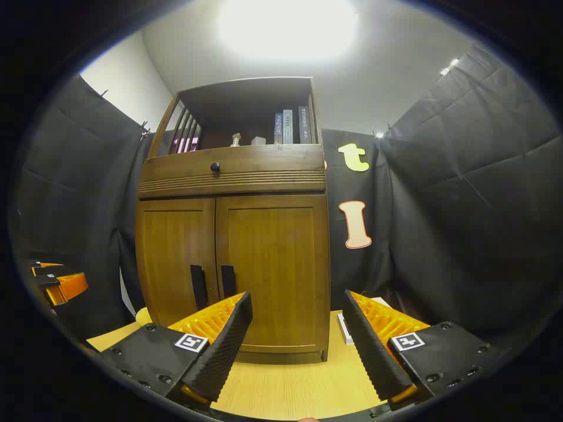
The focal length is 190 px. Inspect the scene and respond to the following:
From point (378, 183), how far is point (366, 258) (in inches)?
23.51

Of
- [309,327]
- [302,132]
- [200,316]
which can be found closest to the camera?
[200,316]

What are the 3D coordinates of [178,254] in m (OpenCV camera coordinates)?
(-0.269, 0.123, 0.425)

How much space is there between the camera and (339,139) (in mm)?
1355

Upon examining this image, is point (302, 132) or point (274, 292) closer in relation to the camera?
point (274, 292)

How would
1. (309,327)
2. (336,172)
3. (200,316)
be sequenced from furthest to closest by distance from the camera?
1. (336,172)
2. (309,327)
3. (200,316)

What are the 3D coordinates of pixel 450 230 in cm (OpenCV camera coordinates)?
(75.2, 9.2, 59.1)

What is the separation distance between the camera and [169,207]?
0.445 m

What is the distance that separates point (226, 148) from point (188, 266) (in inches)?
14.47

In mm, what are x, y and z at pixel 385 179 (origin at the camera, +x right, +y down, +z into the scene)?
(735, -265, 1177)

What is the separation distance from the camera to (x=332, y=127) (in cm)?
145.4

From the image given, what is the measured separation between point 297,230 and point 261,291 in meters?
0.191

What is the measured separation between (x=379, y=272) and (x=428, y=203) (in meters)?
0.603

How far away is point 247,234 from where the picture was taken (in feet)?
1.431

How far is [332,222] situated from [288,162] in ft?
2.358

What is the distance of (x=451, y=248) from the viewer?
1.848 feet

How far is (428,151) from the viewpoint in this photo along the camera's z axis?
2.383 feet

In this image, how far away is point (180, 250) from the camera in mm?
427

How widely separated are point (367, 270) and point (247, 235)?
0.951 meters

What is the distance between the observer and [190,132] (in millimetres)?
817

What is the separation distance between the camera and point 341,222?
3.595ft

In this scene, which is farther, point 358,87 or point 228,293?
point 358,87
